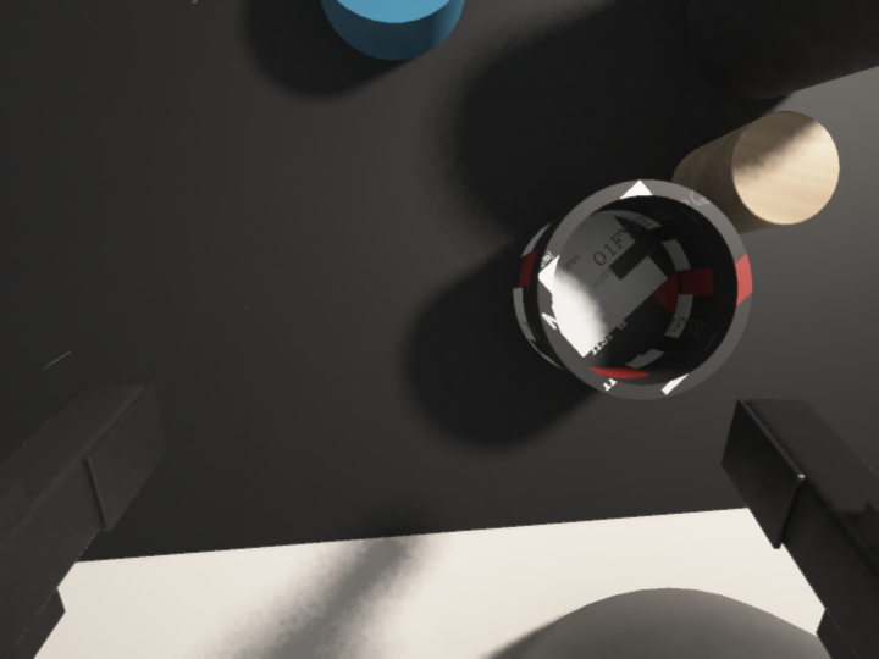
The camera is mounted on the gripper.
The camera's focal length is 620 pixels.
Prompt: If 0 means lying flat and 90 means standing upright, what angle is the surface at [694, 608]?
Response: approx. 80°

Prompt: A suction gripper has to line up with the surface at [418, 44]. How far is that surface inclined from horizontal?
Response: approx. 90°

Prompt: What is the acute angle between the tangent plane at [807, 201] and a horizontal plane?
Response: approx. 0°

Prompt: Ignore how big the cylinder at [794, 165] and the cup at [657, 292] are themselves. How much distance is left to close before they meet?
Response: approx. 0.7 centimetres

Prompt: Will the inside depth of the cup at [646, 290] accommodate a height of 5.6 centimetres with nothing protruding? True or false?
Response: false

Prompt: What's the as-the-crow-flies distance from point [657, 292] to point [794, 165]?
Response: approx. 4.8 centimetres

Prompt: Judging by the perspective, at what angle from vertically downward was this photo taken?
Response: approx. 5°

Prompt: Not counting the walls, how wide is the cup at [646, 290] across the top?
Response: approx. 4.7 centimetres

